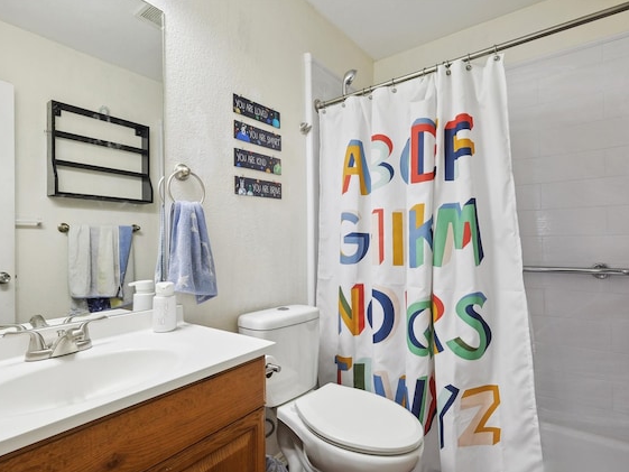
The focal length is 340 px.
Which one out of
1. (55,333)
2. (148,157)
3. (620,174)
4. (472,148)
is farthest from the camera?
(620,174)

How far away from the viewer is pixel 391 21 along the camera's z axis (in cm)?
203

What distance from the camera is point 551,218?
1832mm

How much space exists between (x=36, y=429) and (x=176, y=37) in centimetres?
126

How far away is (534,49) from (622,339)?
158 cm

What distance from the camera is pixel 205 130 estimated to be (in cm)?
132

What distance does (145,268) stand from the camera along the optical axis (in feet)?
3.78

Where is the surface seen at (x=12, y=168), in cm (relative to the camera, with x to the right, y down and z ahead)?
(-79, -18, 87)

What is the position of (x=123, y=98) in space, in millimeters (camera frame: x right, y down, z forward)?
(-631, -456, 1108)

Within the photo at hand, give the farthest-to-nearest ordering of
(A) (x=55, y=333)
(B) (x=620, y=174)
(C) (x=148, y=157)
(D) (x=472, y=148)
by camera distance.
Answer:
(B) (x=620, y=174) > (D) (x=472, y=148) > (C) (x=148, y=157) > (A) (x=55, y=333)

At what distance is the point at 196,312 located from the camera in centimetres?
128

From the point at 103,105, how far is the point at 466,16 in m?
2.02

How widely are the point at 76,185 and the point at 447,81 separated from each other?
4.71 feet

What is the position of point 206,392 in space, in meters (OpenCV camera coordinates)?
(-0.25, 0.37, 0.79)

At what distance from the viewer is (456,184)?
1.37 metres

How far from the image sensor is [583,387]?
5.70 feet

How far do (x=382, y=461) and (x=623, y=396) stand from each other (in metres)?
1.43

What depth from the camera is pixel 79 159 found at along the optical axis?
3.28ft

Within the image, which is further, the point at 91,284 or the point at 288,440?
the point at 288,440

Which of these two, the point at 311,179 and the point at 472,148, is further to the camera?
the point at 311,179

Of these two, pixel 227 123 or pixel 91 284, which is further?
pixel 227 123

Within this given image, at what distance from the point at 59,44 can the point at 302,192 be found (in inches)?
44.5

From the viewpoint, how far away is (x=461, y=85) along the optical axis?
4.55 feet
